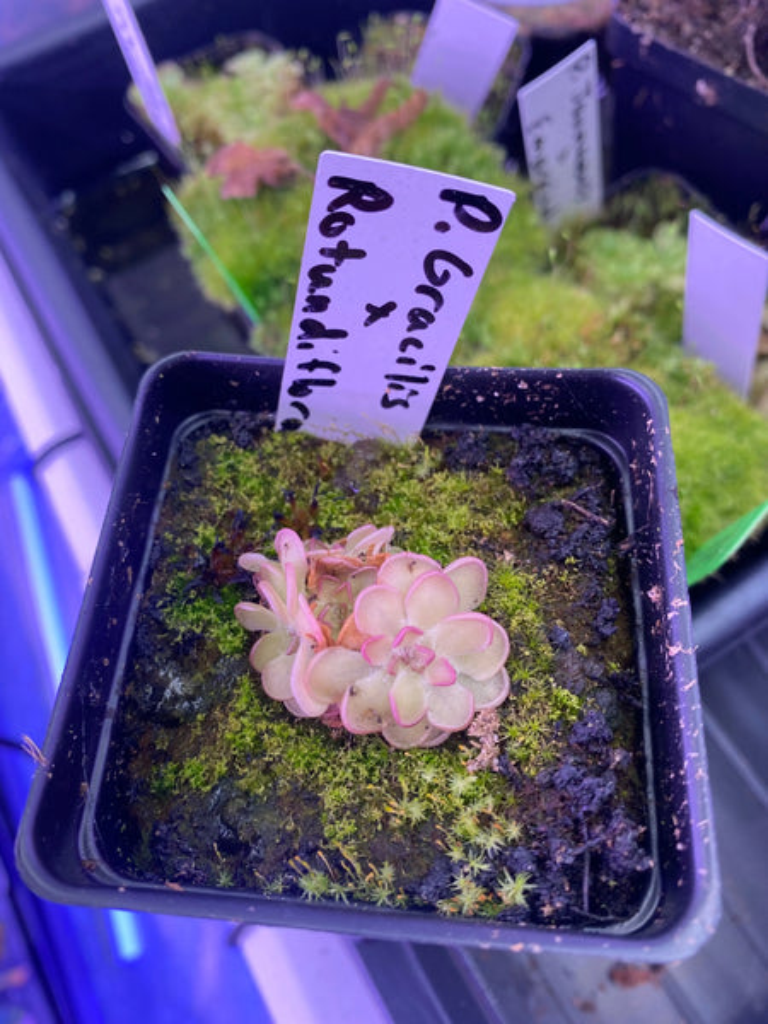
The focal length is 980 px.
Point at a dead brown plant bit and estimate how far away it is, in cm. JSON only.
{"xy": [360, 118], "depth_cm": 19.2}
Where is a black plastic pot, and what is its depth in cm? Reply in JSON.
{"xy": [657, 645], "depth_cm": 12.0}
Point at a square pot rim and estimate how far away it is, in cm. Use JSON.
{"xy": [366, 917], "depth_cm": 10.1}
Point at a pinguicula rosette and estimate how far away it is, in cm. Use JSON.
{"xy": [376, 637], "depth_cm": 11.7}
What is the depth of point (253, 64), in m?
0.208
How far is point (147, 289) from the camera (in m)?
0.217
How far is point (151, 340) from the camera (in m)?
0.210
